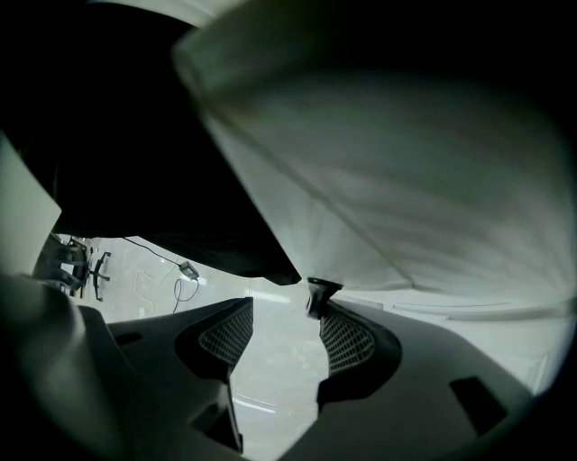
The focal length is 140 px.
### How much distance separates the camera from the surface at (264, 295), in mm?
653 mm

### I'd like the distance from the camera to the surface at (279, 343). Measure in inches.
21.4 in

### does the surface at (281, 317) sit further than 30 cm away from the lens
Yes

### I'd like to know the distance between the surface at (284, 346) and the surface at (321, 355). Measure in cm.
17.8 cm

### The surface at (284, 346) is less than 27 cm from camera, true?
No

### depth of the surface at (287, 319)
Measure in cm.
58.6 cm

